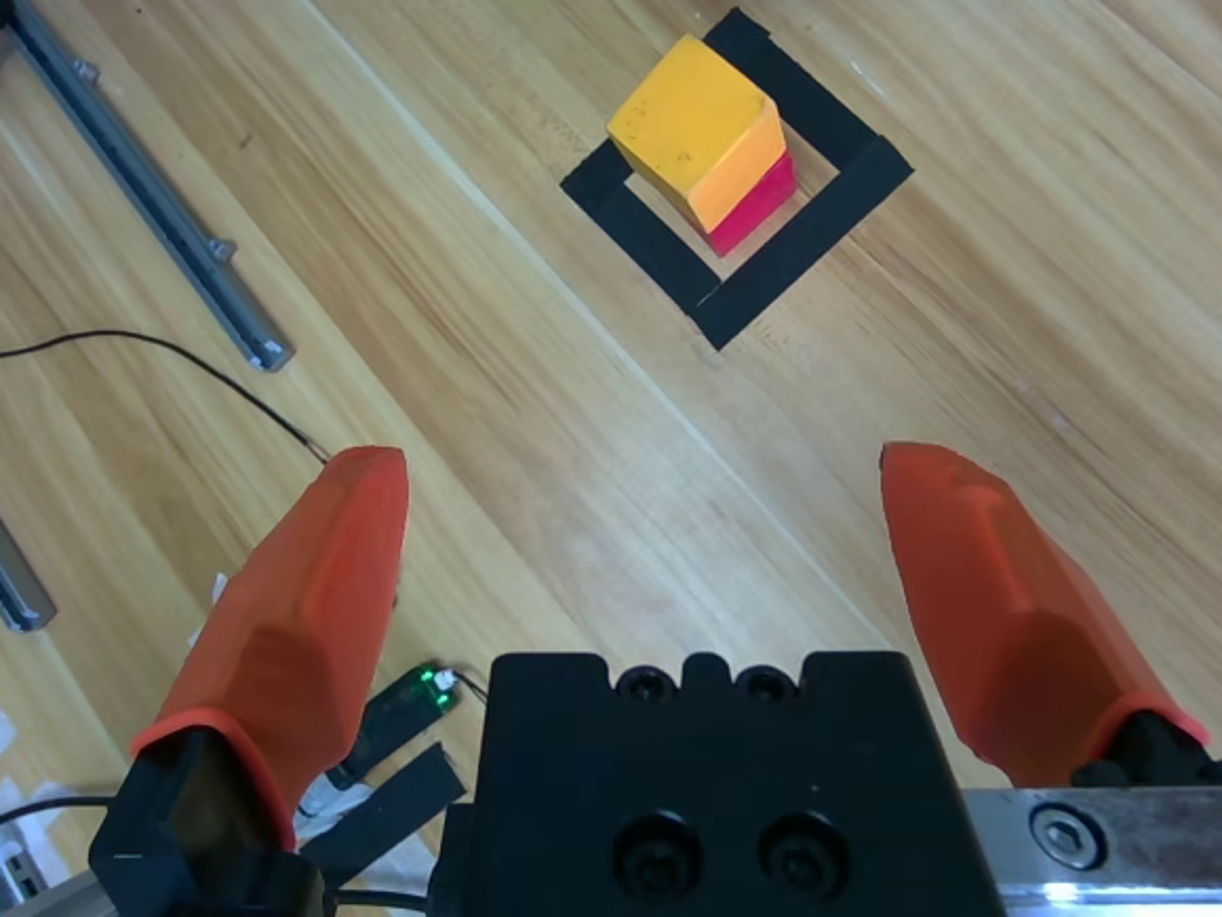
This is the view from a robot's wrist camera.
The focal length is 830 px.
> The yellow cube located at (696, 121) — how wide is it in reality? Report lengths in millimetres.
approx. 50 millimetres
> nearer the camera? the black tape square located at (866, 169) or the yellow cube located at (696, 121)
the yellow cube
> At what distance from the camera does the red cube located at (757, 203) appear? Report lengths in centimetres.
approx. 30.7 centimetres
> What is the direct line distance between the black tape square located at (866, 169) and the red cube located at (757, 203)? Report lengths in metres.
approx. 0.051 metres
